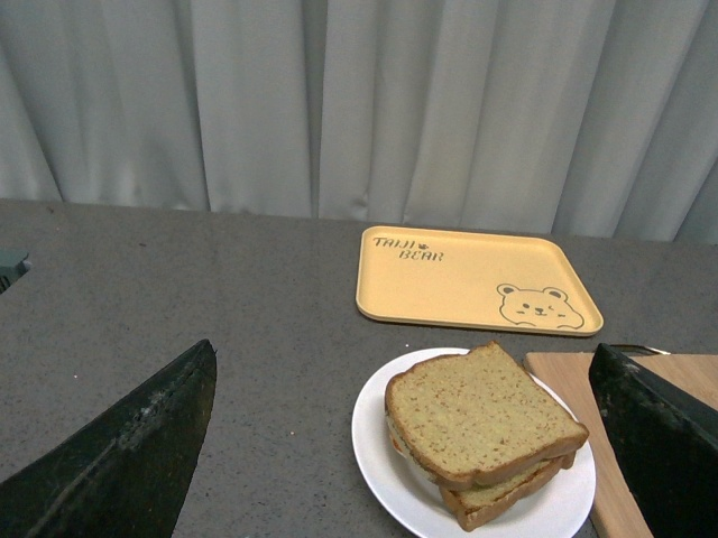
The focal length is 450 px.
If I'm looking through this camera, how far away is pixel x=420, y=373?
38.0 centimeters
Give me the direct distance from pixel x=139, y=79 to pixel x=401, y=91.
37.3 centimeters
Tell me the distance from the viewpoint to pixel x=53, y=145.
71.8 centimeters
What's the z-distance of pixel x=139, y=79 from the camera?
63.4 centimeters
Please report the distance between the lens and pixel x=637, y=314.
58.5 centimeters
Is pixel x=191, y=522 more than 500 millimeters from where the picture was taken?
no
